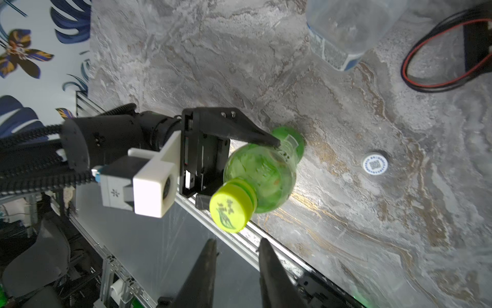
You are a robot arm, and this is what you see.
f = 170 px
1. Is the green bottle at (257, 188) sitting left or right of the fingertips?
Right, that's it.
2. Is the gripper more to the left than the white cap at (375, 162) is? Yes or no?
Yes.
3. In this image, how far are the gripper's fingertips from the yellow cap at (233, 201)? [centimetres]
Roughly 2.8 centimetres.
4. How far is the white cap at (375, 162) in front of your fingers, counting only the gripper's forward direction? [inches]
The white cap at (375, 162): 6.2 inches.
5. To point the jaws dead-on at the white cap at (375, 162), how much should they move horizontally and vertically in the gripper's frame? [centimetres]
You'd move 19.8 centimetres to the right and 3.8 centimetres down.
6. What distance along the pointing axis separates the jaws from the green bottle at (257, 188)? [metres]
0.051 metres along the approach axis.
